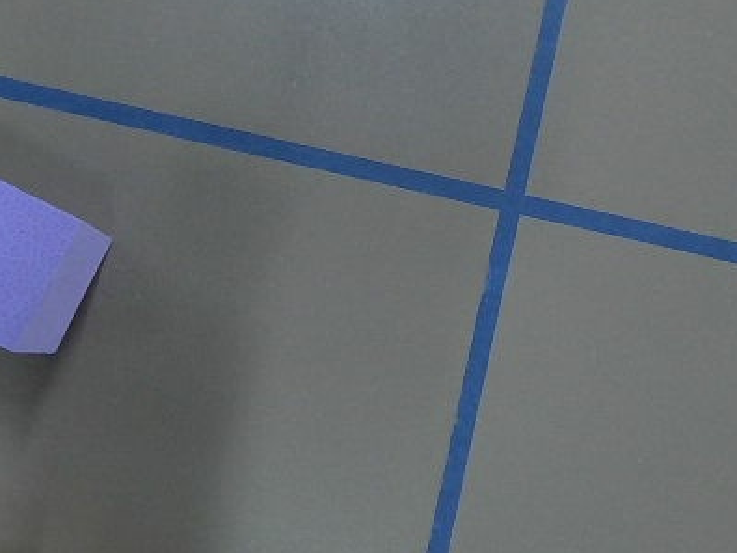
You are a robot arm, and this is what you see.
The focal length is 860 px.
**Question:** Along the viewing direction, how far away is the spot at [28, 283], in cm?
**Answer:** 34.2 cm

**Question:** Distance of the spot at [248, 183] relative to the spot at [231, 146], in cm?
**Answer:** 2.0 cm

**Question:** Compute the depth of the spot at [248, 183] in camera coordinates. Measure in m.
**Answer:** 0.415 m

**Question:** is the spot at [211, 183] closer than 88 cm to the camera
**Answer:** yes

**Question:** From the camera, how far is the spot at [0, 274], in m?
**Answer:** 0.341 m

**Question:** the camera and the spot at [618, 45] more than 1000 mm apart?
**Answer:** no

